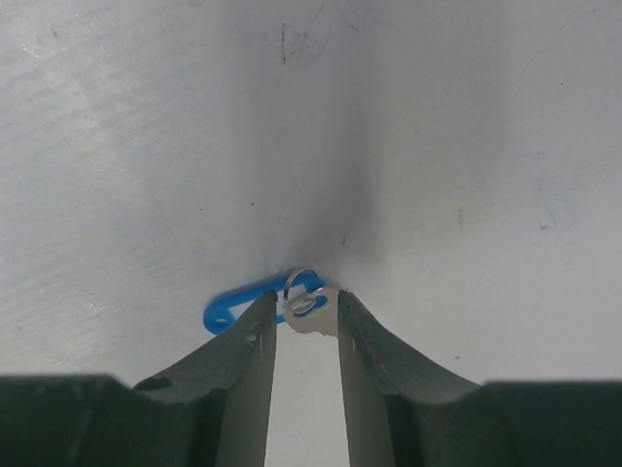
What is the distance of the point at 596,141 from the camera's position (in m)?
0.147

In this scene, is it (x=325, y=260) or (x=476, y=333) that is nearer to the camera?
(x=325, y=260)

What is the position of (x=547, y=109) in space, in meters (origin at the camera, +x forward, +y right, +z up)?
(0.137, 0.075, 0.039)

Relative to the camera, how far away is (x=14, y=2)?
9.9 centimetres

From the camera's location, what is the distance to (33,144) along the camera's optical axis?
0.383ft

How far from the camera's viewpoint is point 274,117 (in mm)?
124

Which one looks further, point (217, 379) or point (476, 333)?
point (476, 333)

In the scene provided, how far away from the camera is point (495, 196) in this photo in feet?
0.504

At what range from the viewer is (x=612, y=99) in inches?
5.45

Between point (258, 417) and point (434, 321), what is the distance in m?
0.114

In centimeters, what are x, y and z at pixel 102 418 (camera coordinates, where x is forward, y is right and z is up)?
(3.2, -1.6, -1.4)

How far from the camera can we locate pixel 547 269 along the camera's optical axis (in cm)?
18.1

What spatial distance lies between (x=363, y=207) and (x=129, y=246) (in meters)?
0.079

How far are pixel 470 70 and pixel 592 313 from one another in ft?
0.489

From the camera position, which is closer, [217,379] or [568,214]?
[217,379]

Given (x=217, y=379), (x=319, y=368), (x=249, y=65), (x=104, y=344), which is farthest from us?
(x=319, y=368)

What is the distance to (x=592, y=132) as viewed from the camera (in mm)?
145

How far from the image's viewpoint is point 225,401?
0.199 ft

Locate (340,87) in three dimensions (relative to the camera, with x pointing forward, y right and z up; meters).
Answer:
(0.122, 0.008, 0.041)

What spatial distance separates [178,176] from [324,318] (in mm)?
79

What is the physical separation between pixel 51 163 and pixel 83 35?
3.7 centimetres

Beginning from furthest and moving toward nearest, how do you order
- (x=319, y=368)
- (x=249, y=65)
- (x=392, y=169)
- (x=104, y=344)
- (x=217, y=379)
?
(x=319, y=368) → (x=104, y=344) → (x=392, y=169) → (x=249, y=65) → (x=217, y=379)

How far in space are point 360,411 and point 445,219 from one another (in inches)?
3.65
